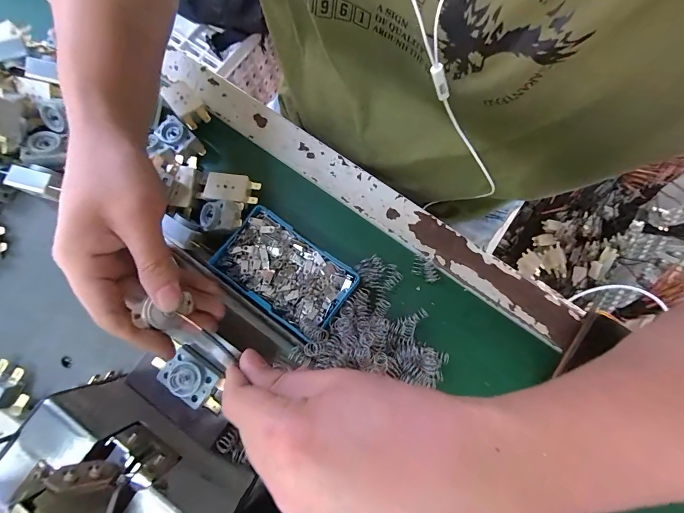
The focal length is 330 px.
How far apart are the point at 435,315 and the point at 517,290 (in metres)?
0.076

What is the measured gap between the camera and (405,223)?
12.26 inches

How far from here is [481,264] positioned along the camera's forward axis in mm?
302

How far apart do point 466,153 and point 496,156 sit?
0.025m

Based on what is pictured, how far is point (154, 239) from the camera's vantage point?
0.623ft

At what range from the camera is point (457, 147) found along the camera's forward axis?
0.284 m

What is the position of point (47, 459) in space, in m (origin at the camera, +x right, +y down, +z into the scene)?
(-0.160, 0.110, 0.177)

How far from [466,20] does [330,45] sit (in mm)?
116

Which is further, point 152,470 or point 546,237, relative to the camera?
point 546,237

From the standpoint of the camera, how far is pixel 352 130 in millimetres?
318

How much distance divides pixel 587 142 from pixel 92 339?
0.403 meters

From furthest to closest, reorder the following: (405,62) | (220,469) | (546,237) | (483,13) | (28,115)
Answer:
1. (546,237)
2. (28,115)
3. (405,62)
4. (220,469)
5. (483,13)

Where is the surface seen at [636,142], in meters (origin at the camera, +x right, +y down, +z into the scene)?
(0.177, -0.069, 0.196)

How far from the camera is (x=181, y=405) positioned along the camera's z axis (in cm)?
23.5

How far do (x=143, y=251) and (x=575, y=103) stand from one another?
10.69 inches

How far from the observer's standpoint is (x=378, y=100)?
28.1 centimetres

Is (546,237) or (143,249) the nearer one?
(143,249)

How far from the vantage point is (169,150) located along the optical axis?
0.308m

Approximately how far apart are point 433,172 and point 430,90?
0.088 meters

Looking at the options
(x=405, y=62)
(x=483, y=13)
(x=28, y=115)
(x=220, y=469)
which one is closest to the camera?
(x=483, y=13)

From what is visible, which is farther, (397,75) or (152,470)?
(397,75)

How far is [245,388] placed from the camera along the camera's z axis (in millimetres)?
165

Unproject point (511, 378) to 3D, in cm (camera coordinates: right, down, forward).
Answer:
(14.4, 10.3, 27.7)
